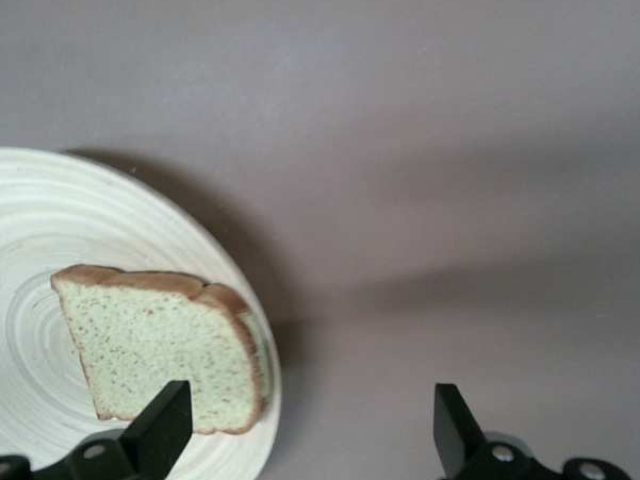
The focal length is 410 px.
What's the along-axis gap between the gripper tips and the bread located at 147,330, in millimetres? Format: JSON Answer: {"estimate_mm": 88}
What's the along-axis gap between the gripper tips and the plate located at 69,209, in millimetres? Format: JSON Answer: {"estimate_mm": 101}
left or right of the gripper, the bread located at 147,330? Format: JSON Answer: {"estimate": "left"}
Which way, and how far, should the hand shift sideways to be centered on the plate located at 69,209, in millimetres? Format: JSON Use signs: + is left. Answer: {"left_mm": 159}
